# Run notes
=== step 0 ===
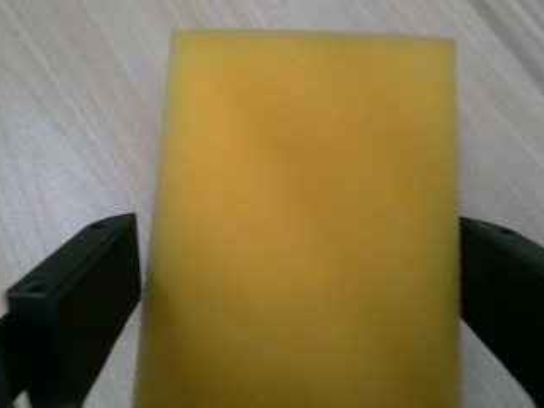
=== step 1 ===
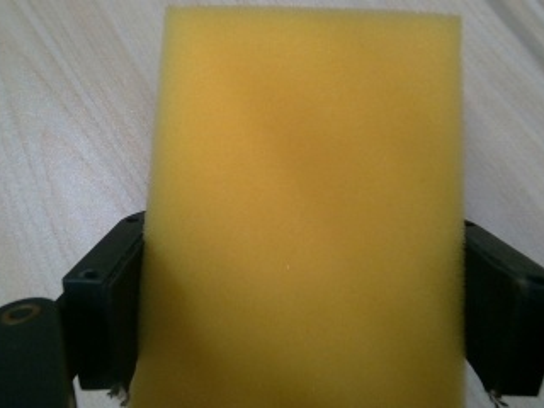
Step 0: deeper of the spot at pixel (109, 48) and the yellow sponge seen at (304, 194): the spot at pixel (109, 48)
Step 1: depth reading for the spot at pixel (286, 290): 75 millimetres
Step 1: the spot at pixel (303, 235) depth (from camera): 76 millimetres
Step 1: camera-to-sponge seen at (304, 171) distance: 77 millimetres
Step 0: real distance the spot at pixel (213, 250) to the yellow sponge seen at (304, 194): 23 millimetres
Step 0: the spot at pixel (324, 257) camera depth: 78 millimetres
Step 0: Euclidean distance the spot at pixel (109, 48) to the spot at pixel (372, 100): 94 millimetres
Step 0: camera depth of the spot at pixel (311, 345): 77 millimetres
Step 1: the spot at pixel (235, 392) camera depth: 74 millimetres
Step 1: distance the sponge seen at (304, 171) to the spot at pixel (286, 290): 25 millimetres
